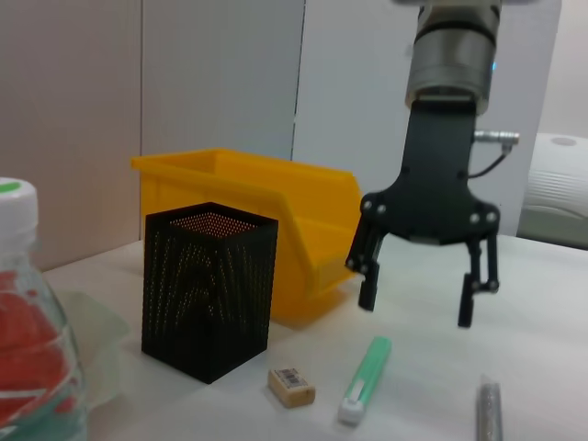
Is a small cleared corner of the counter enough for the pen holder near <209, 288> if it's enough for the eraser?
1) yes
2) no
2
Would someone be mistaken to describe the eraser as smaller than the pen holder near <209, 288>?
1) no
2) yes
1
